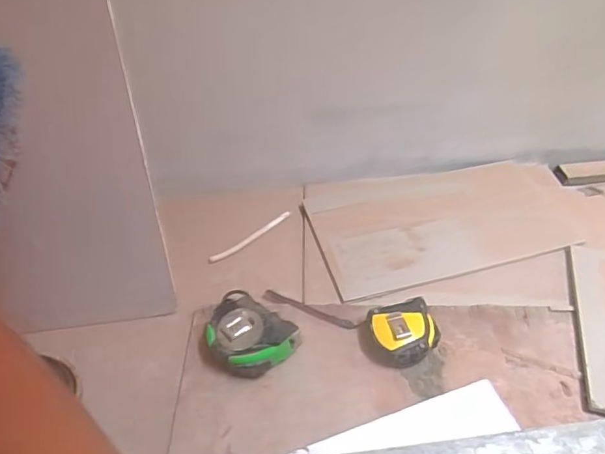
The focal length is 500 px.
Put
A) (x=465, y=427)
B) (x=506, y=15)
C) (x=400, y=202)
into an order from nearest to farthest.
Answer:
(x=465, y=427)
(x=506, y=15)
(x=400, y=202)

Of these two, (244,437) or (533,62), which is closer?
(244,437)

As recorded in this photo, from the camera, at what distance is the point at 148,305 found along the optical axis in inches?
24.23

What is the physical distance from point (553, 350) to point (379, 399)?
217 mm

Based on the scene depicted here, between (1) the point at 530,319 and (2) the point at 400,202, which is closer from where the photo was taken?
(1) the point at 530,319

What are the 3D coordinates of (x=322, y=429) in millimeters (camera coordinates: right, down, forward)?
(20, 209, 518)

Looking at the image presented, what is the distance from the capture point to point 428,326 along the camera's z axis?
0.569 metres

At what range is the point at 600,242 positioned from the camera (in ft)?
2.287

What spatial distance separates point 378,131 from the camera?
2.362 ft

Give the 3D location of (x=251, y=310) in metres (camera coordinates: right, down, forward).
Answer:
(-0.057, 0.094, 0.565)

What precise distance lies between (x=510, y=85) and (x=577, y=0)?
5.07 inches

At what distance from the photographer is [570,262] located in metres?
0.667

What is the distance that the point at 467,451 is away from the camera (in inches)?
18.81

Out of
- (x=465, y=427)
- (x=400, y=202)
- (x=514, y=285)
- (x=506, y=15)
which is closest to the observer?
(x=465, y=427)

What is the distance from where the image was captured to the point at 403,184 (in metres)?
0.775

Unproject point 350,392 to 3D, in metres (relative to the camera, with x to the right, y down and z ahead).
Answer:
(0.052, 0.180, 0.546)

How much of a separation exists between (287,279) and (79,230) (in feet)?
0.839

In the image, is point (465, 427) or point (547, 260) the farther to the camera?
point (547, 260)

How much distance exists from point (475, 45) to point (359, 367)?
41.2 cm

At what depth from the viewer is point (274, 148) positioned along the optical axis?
0.719 meters

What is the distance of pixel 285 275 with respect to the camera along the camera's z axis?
0.660 metres

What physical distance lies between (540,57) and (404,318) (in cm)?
39.3

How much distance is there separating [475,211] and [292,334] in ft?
1.182
